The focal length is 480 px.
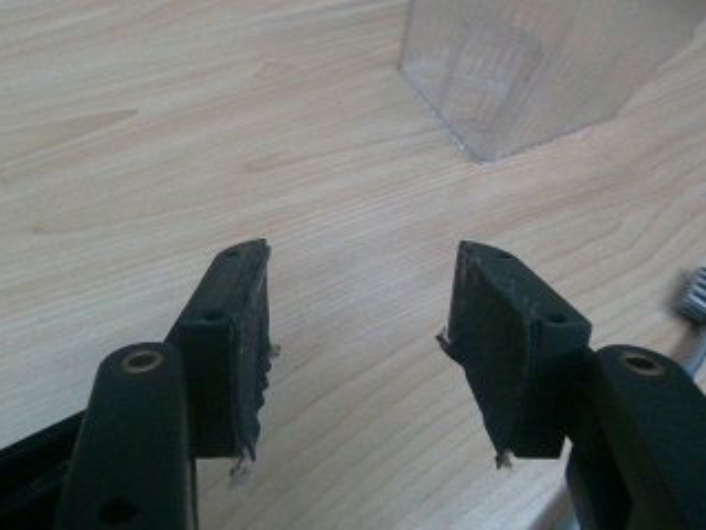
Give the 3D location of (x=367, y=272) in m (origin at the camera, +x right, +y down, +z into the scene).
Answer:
(0.005, 0.003, 0.197)

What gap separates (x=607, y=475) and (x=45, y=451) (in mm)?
76

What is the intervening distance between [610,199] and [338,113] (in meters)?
0.14

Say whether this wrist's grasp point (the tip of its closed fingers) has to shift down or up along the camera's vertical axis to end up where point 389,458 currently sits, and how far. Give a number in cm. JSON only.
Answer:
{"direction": "down", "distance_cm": 5.7}

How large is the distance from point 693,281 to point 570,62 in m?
0.10

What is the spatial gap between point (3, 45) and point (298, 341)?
21.7 centimetres

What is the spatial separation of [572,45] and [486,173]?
0.218 ft

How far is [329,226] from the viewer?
205 mm

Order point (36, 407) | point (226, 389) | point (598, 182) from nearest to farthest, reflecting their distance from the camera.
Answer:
point (226, 389) → point (36, 407) → point (598, 182)

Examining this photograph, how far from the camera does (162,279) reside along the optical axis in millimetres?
180

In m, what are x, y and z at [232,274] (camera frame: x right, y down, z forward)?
(-0.023, 0.002, 0.090)

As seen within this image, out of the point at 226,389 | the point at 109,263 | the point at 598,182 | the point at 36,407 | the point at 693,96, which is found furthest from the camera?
the point at 693,96

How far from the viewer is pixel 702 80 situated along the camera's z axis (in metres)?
0.30

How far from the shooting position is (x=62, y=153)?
0.20 m

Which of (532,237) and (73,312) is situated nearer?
(73,312)

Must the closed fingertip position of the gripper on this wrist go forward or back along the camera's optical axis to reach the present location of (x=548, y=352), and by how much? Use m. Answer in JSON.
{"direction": "back", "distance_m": 0.037}

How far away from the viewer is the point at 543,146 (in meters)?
0.25

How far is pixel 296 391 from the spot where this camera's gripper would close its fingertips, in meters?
0.07

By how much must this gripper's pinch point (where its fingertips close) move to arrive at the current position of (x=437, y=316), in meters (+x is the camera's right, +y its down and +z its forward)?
(0.032, 0.013, 0.078)

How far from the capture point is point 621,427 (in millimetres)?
63

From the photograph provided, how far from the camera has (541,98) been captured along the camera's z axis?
0.679 feet

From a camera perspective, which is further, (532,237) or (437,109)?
(437,109)

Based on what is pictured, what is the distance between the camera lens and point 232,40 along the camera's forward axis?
257 mm

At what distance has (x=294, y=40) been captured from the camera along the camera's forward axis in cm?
26.4

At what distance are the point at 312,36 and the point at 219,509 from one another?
23.9 cm

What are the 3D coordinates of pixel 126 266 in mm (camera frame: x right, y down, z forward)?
(-88, 0, 181)

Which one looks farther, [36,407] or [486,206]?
[486,206]
